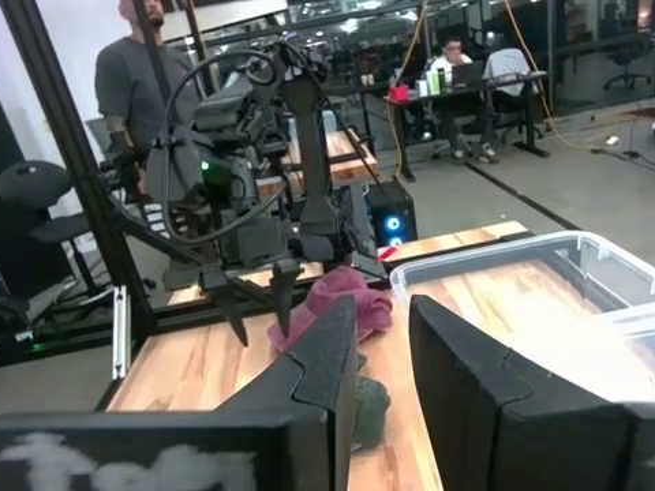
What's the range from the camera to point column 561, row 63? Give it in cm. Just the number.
435

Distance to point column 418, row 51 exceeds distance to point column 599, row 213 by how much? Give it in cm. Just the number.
140

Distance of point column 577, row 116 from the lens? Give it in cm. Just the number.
454

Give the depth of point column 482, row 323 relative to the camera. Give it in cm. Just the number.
64

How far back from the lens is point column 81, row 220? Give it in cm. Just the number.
285

